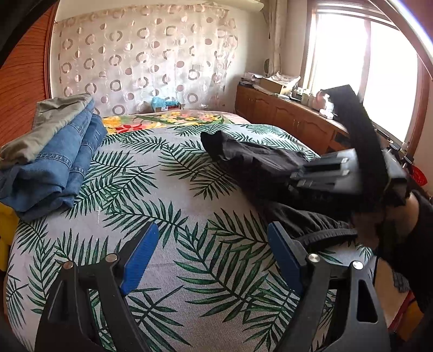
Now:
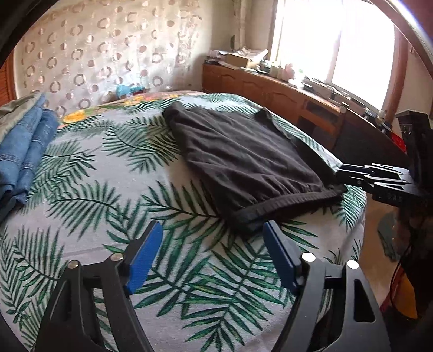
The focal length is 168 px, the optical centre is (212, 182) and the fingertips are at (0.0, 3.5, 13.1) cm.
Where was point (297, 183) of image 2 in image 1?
[332, 221]
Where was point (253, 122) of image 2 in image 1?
[295, 159]
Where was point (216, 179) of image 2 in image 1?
[275, 213]
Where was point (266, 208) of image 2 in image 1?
[310, 239]
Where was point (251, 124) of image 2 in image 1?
[294, 160]
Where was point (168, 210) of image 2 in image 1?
[233, 235]
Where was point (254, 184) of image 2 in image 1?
[302, 220]
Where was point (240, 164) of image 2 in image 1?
[291, 201]
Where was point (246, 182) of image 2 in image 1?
[296, 218]
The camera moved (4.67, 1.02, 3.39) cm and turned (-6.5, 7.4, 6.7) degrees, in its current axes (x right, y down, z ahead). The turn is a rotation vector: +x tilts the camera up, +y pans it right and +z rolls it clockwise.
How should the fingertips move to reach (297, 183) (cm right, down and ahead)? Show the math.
In image 1: (332, 221)
Lens distortion: too large to triangulate
Depth by eye ~ 18.0 cm
Right of the camera ~ 10.0 cm
Down from the camera ~ 0.2 cm
Offset = (right, down, depth) - fingertips = (10.0, 0.2, 18.0) - (0.0, 3.5, 13.1) = (10.0, -3.3, 4.9) cm
Would the fingertips close on that exact spot? no
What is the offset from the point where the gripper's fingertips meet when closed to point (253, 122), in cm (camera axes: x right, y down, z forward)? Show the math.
In image 1: (295, 159)
Lens distortion: too large to triangulate
Depth by eye ~ 29.7 cm
Right of the camera ~ 7.7 cm
Down from the camera ~ -11.3 cm
Offset = (right, down, depth) - fingertips = (7.7, -11.3, 29.7) - (0.0, 3.5, 13.1) = (7.7, -14.8, 16.6) cm
Would the fingertips close on that exact spot? no
